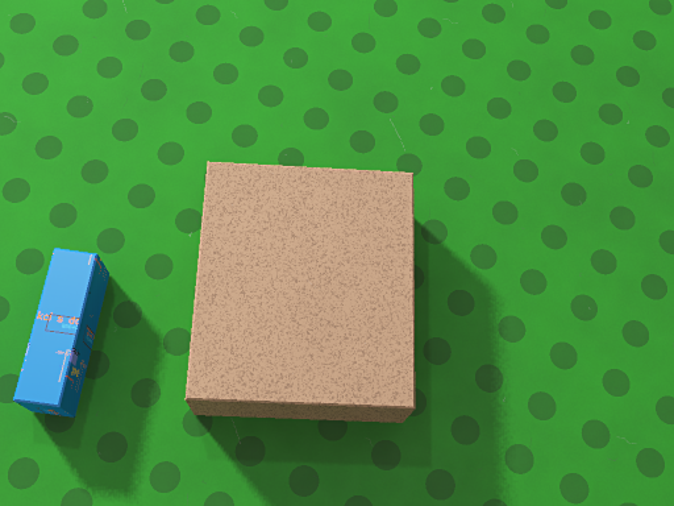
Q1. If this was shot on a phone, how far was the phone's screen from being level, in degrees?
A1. 21

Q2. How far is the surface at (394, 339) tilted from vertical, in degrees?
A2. 90

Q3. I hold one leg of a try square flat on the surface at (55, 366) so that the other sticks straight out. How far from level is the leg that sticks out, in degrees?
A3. 90

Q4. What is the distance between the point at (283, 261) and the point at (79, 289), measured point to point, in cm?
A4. 8.9

